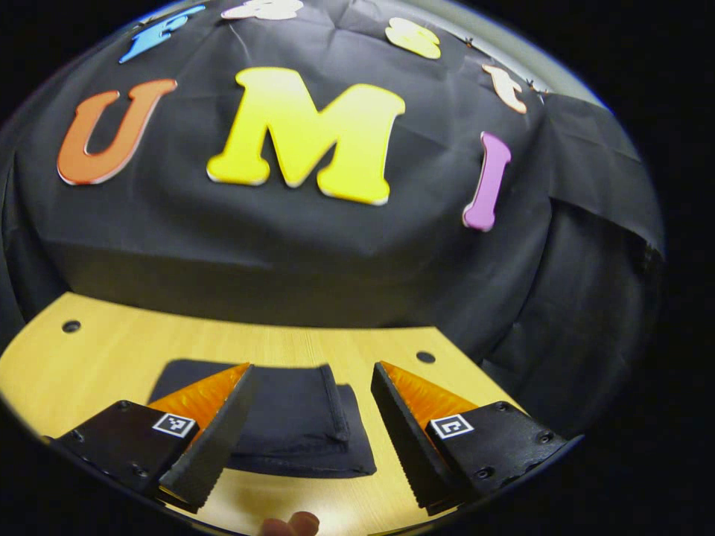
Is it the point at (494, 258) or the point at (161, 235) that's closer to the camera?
the point at (161, 235)
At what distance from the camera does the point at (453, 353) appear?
60.6 centimetres
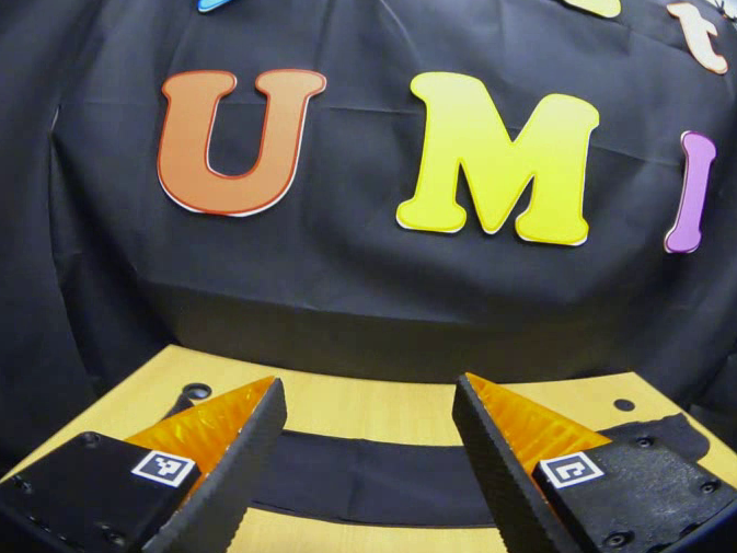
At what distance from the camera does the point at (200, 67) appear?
50.0 centimetres
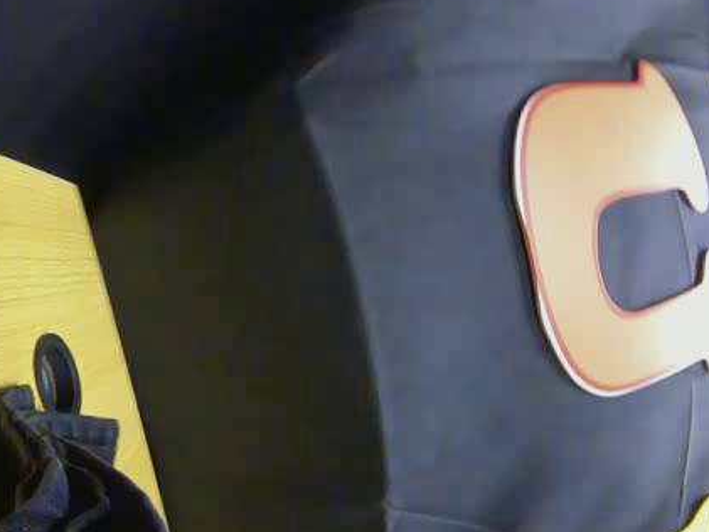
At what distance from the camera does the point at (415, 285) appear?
39.3 centimetres
